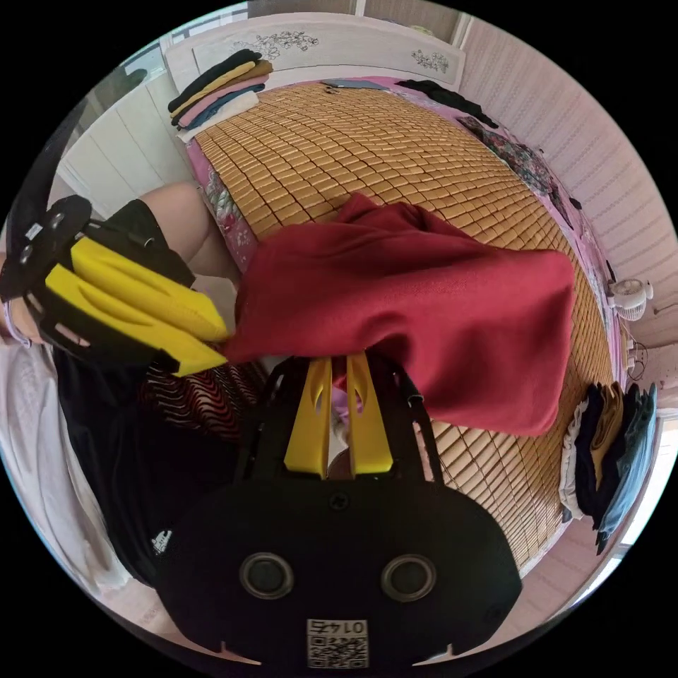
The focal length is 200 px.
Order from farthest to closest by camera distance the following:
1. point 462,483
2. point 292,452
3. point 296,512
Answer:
point 462,483 > point 292,452 > point 296,512

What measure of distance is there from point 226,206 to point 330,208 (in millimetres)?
195

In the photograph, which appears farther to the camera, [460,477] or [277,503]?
[460,477]

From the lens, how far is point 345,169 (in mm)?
267

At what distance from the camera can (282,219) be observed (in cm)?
24.2

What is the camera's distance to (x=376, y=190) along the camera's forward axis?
26.1 centimetres

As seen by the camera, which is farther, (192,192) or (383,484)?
(192,192)

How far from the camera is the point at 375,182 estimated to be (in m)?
0.27

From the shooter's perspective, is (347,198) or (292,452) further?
(347,198)

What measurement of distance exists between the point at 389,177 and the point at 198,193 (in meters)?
0.36

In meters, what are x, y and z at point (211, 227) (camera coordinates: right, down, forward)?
(-0.279, -0.255, 0.332)

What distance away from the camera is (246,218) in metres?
0.24

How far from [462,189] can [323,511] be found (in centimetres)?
50.9

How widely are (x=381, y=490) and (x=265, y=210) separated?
0.33m

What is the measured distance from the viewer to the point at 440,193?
27.5cm

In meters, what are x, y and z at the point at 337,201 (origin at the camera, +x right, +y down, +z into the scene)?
(-0.003, -0.215, 0.252)

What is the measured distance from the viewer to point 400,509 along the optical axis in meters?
0.04

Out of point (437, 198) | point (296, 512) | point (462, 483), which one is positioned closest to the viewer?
point (296, 512)

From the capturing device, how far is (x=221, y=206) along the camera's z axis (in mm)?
274

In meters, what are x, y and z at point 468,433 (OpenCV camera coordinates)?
(0.170, 0.116, 0.214)

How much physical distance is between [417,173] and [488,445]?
1.587 ft

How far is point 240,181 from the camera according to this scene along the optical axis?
25.3 cm
